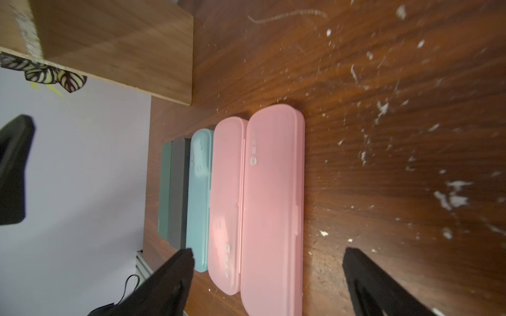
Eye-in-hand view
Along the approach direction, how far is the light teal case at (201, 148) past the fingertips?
8.8 in.

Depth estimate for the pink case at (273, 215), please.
7.3 in.

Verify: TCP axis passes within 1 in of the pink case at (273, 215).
No.

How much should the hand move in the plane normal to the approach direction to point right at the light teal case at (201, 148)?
4.3 in left and 1.4 in down.

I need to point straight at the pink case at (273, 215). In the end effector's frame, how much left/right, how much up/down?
0.4 in right and 1.8 in down.

